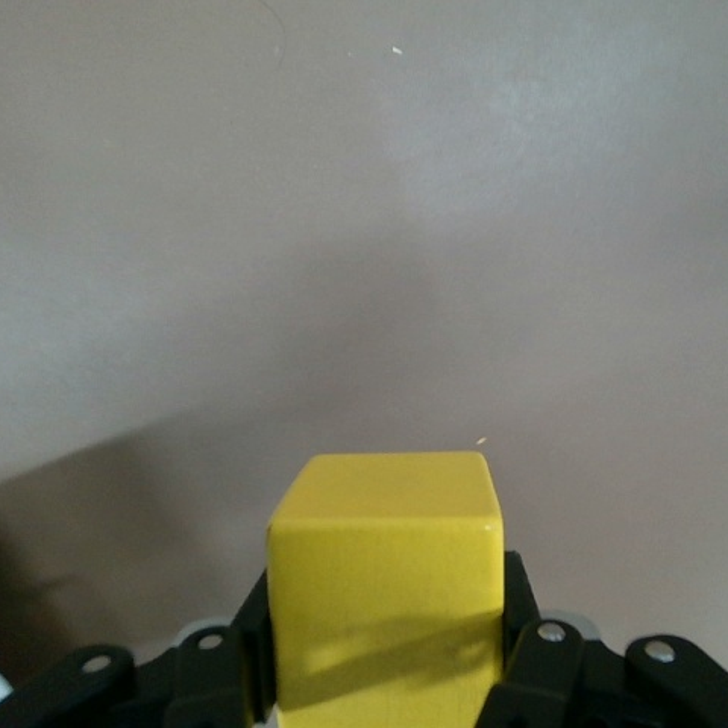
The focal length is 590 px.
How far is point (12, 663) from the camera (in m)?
0.500
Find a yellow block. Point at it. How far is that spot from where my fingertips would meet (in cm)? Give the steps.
Where the fingertips would meet: at (395, 580), depth ~ 16.4 cm
Yellow block: at (389, 545), depth ~ 11.5 cm
Forward = object depth - fingertip depth = 11.5 - 16.4 = -4.9 cm
Right of the fingertips ~ 0.2 cm
Down from the fingertips ~ -2.5 cm
Total distance = sqrt(forward**2 + right**2 + down**2) = sqrt((-4.9)**2 + 0.2**2 + (-2.5)**2) = 5.5 cm
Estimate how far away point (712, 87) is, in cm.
37.9
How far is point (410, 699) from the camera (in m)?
0.118
